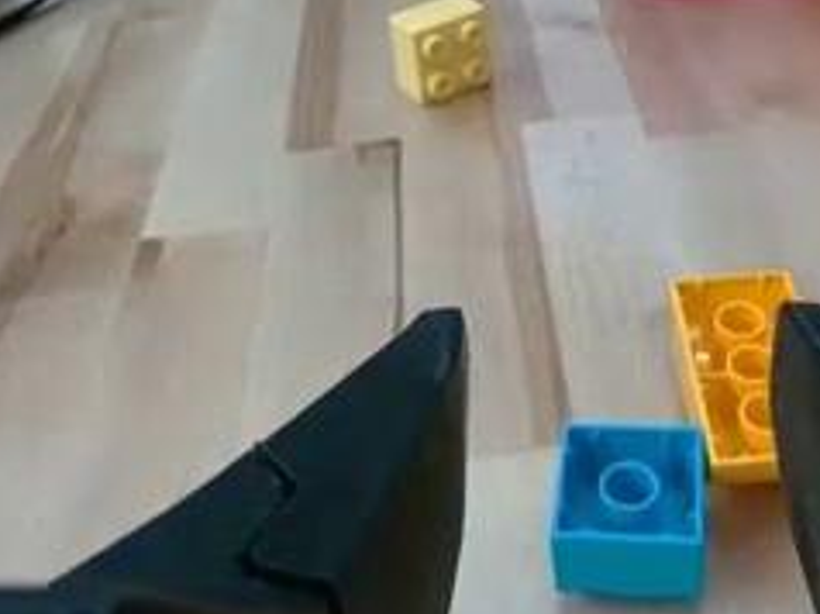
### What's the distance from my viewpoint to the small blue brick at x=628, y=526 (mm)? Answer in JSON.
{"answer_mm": 233}

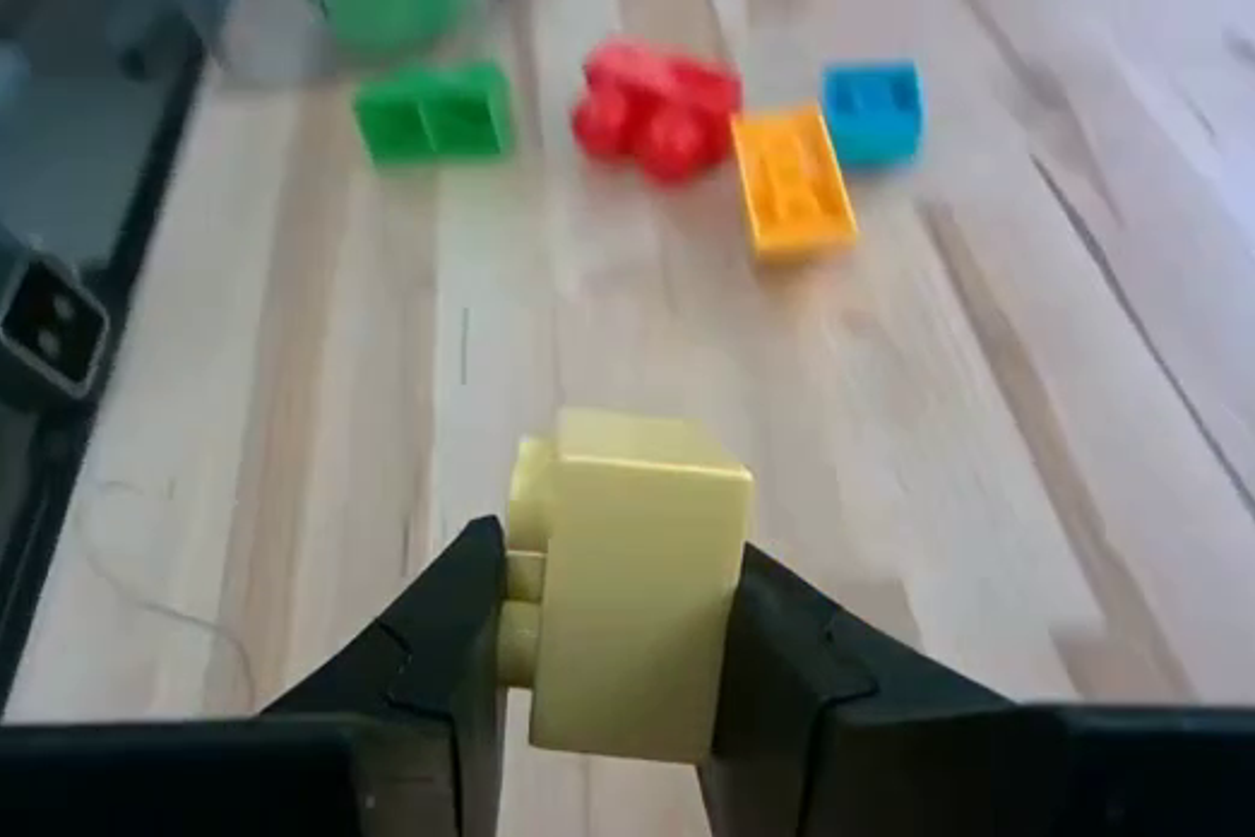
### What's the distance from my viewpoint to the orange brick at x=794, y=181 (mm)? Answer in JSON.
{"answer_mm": 267}

